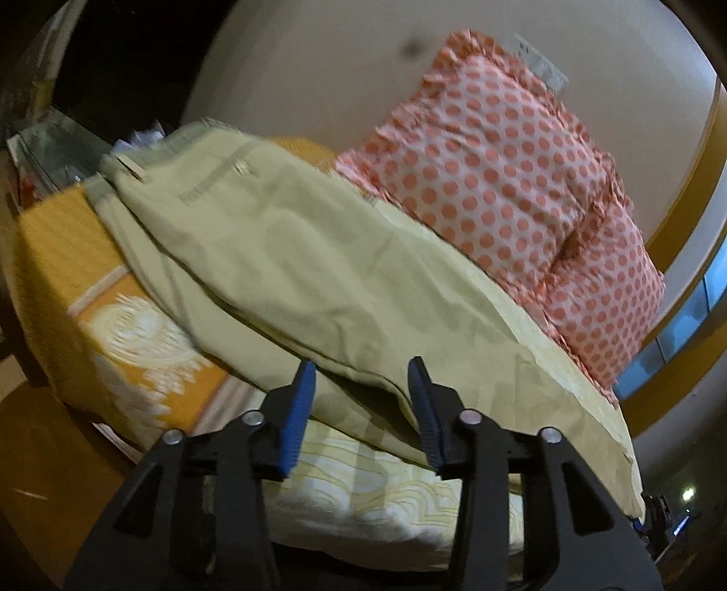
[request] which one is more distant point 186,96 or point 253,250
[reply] Point 186,96 is more distant.
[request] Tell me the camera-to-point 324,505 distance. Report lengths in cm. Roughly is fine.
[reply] That's 10 centimetres.
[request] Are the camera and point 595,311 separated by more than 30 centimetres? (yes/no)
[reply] Yes.
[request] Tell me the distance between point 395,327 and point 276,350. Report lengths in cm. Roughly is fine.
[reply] It comes to 11 centimetres.
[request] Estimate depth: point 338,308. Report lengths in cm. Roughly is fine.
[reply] Point 338,308 sits about 15 centimetres away.
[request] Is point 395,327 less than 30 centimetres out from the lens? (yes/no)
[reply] Yes.
